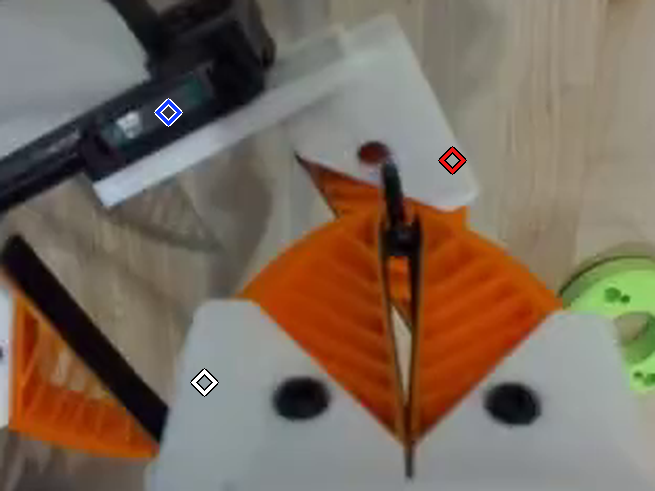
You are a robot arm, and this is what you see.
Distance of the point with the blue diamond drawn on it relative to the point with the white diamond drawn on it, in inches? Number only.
2.8
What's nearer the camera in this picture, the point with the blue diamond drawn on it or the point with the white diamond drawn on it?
point with the white diamond drawn on it
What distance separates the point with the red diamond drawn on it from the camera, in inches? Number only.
8.3
